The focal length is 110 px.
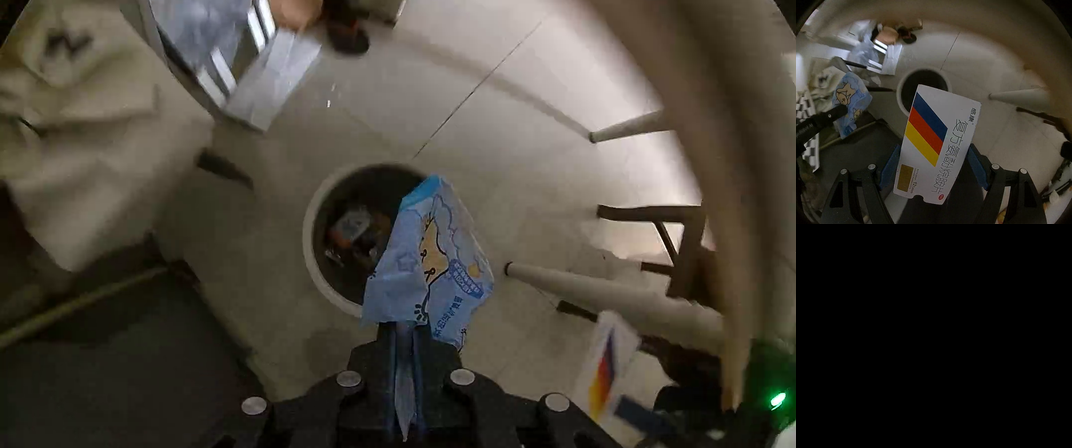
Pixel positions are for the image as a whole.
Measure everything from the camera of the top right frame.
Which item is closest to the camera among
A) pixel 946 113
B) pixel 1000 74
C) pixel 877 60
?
pixel 946 113

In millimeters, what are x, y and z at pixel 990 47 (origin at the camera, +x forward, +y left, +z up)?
(555, -409, 496)

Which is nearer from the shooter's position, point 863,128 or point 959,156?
point 959,156

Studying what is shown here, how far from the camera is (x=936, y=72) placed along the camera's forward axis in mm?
427

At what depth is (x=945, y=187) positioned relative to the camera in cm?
10.5

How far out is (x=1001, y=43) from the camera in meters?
0.525

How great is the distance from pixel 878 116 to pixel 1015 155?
1188 mm

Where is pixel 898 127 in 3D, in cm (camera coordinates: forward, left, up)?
(78.4, 26.3, -7.6)

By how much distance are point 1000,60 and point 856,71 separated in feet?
3.795

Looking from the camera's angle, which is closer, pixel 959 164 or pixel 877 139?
pixel 959 164

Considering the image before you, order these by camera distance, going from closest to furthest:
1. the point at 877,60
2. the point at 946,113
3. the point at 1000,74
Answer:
the point at 946,113 < the point at 1000,74 < the point at 877,60

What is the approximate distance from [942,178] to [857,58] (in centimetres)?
88.8

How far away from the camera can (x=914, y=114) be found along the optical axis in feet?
0.342

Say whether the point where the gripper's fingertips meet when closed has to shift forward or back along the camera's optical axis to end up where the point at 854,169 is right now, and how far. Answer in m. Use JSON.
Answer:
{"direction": "forward", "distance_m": 0.241}

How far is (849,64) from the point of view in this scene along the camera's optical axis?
0.510m

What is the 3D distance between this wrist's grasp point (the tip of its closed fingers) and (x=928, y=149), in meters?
0.026

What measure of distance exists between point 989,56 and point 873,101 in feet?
3.164

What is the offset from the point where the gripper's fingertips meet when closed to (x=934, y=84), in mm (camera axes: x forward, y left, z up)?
(433, -12, 216)

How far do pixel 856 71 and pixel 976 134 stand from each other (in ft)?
3.612

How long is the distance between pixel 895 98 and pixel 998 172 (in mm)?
793

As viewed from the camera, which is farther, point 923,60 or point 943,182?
point 923,60

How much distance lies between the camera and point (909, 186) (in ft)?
0.348

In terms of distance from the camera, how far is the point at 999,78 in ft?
1.915

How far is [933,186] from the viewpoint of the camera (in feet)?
0.346

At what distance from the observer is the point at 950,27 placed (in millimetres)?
589

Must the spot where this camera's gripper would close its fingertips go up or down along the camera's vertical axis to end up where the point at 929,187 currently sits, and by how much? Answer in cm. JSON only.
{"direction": "down", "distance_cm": 4.5}

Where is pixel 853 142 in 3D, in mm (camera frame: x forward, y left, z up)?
(485, 454, -149)
